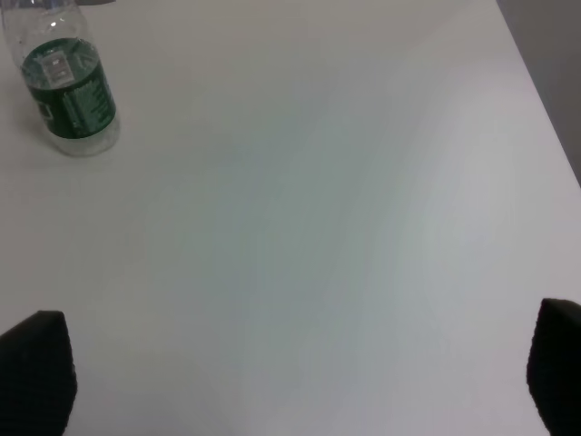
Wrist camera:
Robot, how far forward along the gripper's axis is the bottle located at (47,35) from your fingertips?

about 0.282 meters

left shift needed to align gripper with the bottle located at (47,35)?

yes

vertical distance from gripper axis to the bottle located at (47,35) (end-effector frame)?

0.044 meters up

